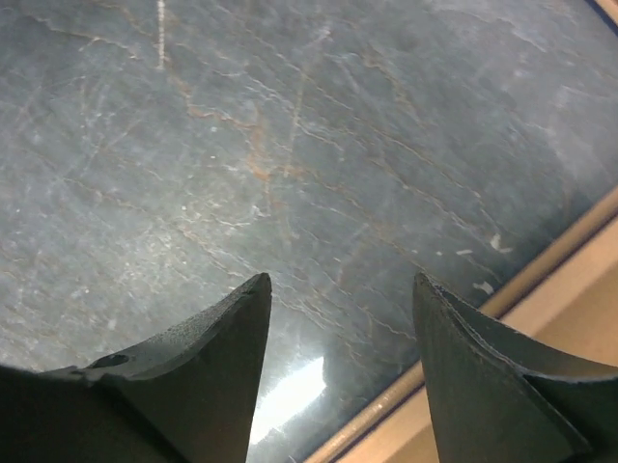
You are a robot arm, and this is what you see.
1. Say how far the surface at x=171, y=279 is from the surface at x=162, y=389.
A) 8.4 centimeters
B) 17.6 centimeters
B)
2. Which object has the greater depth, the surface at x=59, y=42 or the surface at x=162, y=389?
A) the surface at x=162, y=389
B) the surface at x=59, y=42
B)
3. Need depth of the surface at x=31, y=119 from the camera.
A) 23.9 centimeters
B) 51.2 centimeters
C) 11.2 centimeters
A)
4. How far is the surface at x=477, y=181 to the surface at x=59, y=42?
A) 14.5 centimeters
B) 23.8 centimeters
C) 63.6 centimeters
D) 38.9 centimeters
B)
